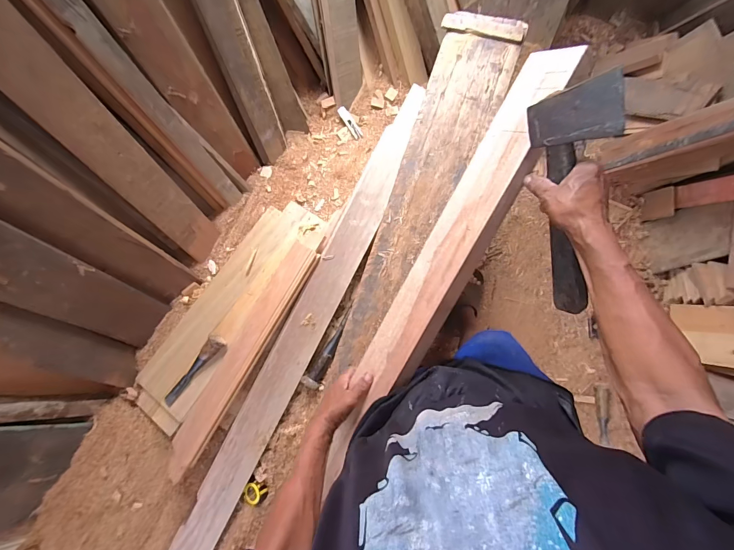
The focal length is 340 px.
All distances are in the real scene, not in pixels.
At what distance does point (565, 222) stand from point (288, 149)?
938mm

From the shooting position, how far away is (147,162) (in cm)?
77.4

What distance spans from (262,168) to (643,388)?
1092 millimetres

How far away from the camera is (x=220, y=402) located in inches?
33.54

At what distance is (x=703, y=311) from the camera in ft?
3.75

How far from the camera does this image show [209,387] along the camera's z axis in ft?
2.93

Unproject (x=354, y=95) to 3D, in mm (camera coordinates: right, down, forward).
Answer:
(-42, -631, 1176)

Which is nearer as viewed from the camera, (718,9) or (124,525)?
(124,525)

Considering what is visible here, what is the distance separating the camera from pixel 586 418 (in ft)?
3.95

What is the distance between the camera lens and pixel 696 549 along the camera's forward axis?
180mm

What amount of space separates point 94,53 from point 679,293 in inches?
71.18

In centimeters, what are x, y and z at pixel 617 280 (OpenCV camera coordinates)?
(29.2, 0.7, 39.0)

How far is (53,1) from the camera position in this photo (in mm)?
553

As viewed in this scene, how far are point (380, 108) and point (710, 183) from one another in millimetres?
1143

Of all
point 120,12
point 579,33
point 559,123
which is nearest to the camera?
point 559,123

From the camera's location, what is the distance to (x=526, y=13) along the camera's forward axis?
117.1 cm

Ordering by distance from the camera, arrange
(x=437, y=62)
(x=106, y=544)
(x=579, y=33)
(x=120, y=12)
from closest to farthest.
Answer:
(x=120, y=12)
(x=437, y=62)
(x=106, y=544)
(x=579, y=33)

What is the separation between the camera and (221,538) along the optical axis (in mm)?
882

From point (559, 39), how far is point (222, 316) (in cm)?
164.9

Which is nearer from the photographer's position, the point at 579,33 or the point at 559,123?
the point at 559,123

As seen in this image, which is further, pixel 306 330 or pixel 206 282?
pixel 206 282

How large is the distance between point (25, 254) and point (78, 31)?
428 millimetres

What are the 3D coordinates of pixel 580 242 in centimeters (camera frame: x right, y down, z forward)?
(27.0, -4.1, 42.5)
